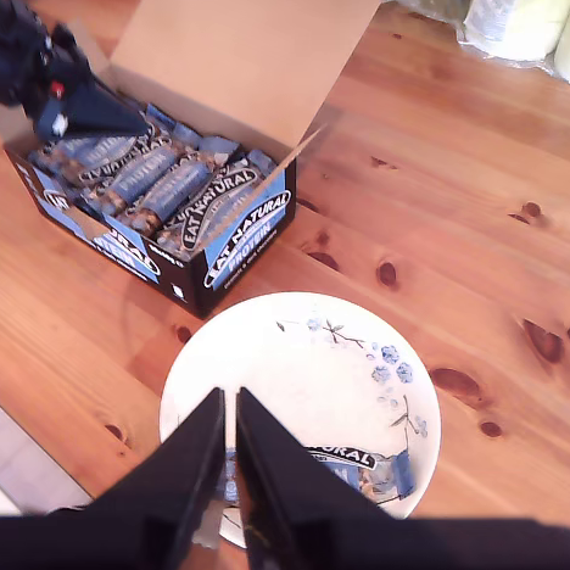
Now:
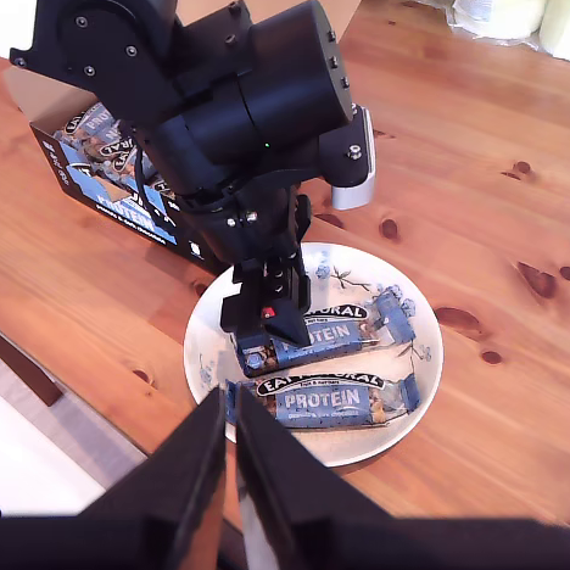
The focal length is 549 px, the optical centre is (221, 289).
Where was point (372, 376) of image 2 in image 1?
[363, 454]
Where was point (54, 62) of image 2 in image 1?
moved
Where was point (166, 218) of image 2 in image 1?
[147, 259]
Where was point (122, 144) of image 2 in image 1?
[103, 169]
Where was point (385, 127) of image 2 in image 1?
[387, 156]
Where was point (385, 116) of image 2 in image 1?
[387, 143]
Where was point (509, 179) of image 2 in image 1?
[517, 223]
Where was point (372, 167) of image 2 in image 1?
moved
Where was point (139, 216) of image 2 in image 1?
[119, 250]
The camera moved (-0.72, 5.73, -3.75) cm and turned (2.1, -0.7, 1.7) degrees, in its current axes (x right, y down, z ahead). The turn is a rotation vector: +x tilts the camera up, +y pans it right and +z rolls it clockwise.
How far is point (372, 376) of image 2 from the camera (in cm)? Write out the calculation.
Match in image 1: (363, 454)
Lens distortion: small
Without the rotation = (363, 454) rotated by (-2.1, 0.7, -1.7) degrees = (377, 472)
Parallax in y = 472 - 376 = 96 px
Pixels from centre = 472 - 289 = 183 px
Depth = (focal length · move down - pixels from centre · move ahead) / parallax = (549 · 5.73 - 183 · (-3.75)) / 96 = (3145.77 - (-686.25)) / 96 = 3832.02 / 96 = 39.9 cm
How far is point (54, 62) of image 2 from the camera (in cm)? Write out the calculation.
Match in image 1: it moved, so can't triangulate
Estimated depth ≈ 25.2 cm
